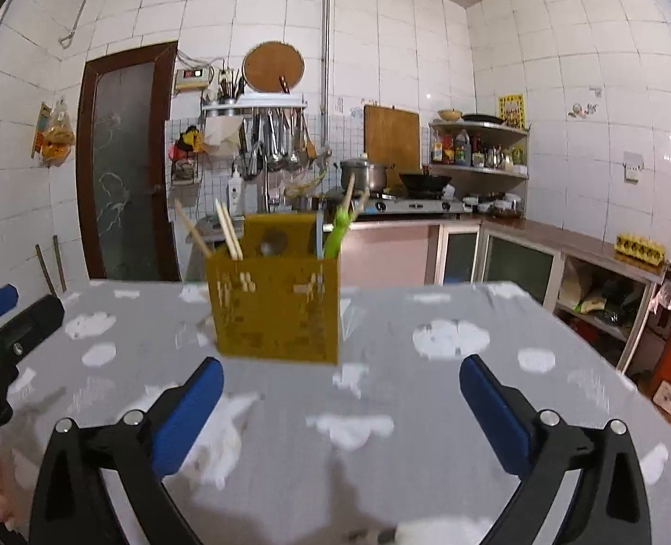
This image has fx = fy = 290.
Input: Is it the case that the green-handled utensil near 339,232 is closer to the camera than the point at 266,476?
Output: No
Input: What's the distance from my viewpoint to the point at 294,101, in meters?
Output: About 1.447 meters
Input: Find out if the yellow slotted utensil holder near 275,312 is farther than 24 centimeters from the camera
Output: Yes
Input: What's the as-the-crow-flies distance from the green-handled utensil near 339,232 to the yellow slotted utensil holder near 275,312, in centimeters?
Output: About 11.5 centimeters
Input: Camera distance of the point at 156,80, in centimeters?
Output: About 115.9 centimeters
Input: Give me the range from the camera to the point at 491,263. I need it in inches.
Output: About 59.6 inches
